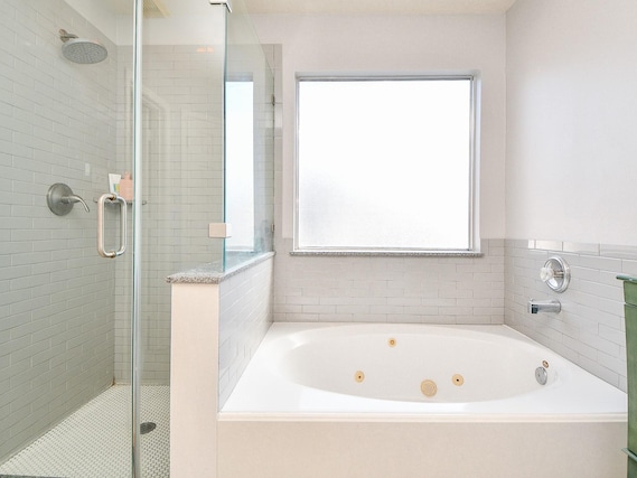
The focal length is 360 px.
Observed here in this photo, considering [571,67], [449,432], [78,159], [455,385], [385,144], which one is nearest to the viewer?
[449,432]

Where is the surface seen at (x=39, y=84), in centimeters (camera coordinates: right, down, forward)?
(-103, -57, 139)

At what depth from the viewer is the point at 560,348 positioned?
182cm

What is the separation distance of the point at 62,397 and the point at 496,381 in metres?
2.08

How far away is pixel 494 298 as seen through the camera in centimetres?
240

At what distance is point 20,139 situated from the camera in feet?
4.47

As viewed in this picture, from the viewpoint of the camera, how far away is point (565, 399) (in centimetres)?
134

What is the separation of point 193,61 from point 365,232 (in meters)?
1.46

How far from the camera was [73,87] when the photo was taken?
4.84ft

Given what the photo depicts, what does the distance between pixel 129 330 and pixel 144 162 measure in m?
0.77

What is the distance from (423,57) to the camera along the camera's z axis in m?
2.42

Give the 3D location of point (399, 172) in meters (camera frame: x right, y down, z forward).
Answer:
(0.56, -0.46, 2.52)

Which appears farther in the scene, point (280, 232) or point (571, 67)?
point (280, 232)

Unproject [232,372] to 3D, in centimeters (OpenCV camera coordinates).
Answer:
(-33, 52, 143)

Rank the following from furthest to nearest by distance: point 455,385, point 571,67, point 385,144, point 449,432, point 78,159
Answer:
point 385,144, point 455,385, point 571,67, point 78,159, point 449,432

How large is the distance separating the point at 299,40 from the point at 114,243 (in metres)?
1.78

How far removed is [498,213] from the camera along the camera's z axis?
240cm

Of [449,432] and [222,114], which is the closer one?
[449,432]

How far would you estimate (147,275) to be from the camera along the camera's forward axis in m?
1.72

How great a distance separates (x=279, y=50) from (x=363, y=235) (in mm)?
1371

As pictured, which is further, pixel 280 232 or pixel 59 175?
pixel 280 232

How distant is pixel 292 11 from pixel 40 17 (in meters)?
1.51

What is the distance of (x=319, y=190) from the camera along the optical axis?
2.56m
